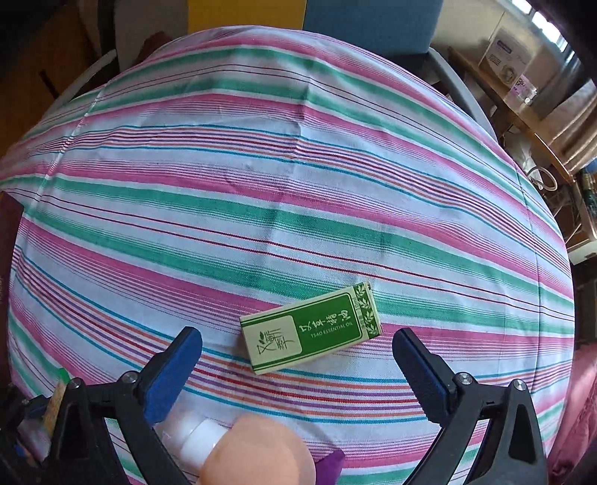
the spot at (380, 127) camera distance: 191mm.
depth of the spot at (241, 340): 133mm.
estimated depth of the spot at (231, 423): 115mm.
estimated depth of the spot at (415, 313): 145mm.
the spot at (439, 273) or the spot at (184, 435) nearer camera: The spot at (184, 435).
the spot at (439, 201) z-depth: 175mm.
